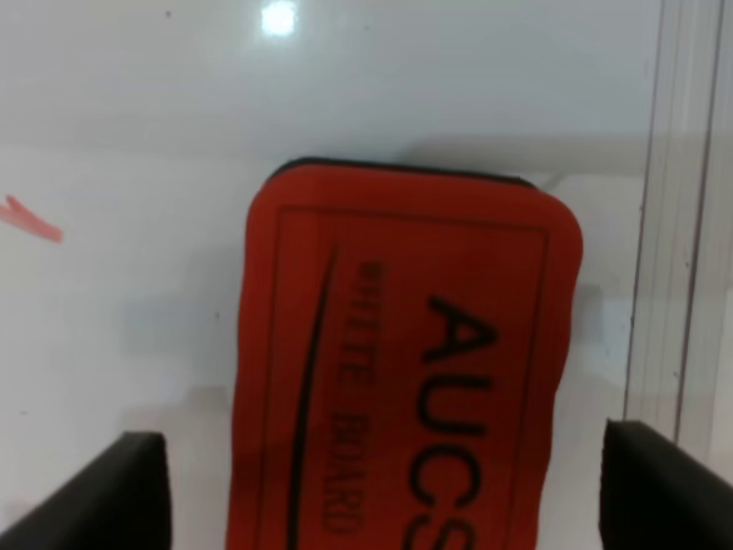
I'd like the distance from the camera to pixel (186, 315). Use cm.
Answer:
16.1cm
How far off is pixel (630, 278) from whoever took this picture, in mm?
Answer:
161mm
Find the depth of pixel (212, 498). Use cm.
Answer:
17.0cm
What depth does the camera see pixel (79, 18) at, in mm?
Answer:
148mm
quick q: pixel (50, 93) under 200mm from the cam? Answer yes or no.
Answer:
yes
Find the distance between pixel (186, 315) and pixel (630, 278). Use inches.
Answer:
3.7in
